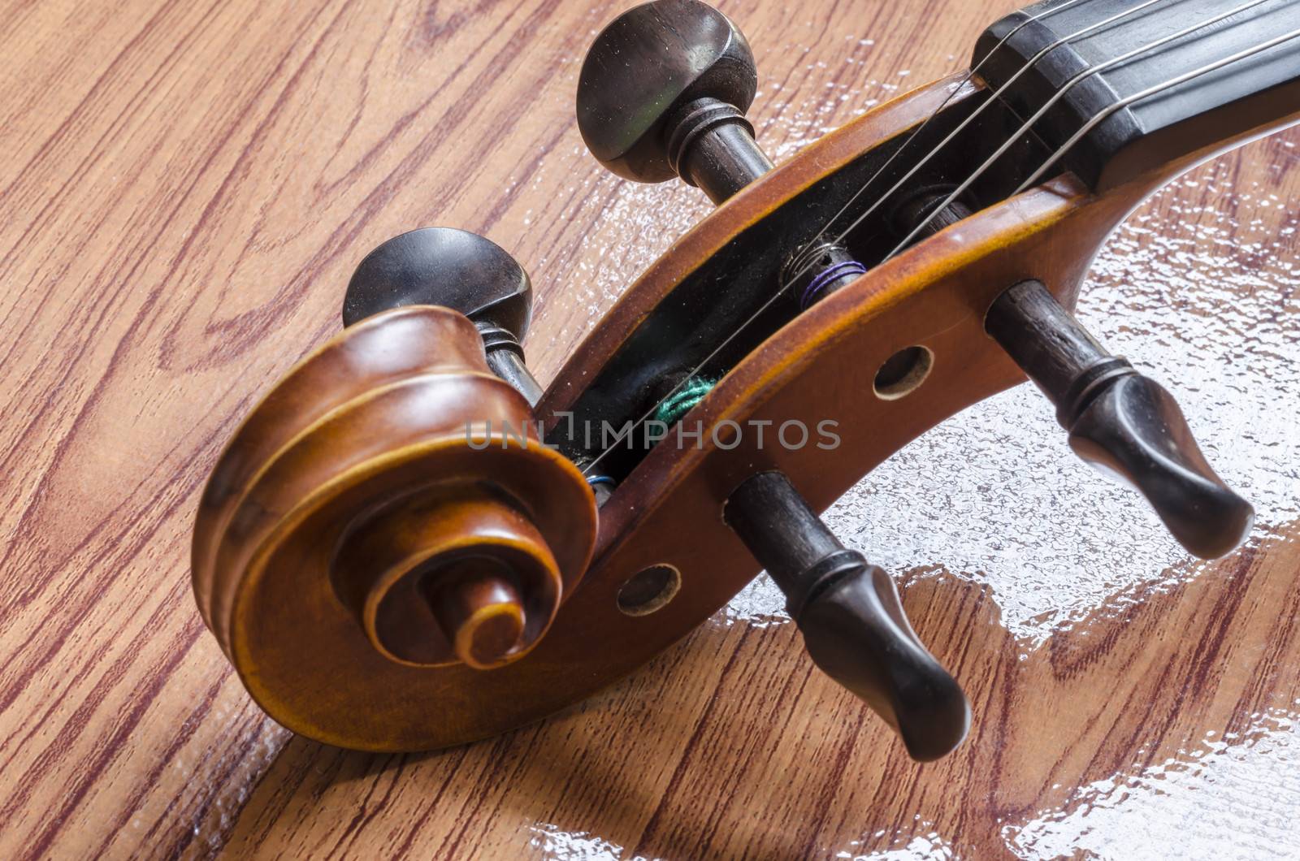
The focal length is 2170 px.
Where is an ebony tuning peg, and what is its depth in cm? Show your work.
Location: (851, 616)
Edges: (744, 484), (955, 746)
Size in the image = √((955 - 744)² + (746 - 484)²) = 336 px
Physical size ≈ 3.8 cm
Distance = focal length · physical size / size in the image = 2170 · 3.8 / 336 = 24.5 cm
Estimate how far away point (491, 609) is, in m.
0.237
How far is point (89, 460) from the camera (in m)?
0.311
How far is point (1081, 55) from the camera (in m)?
0.271
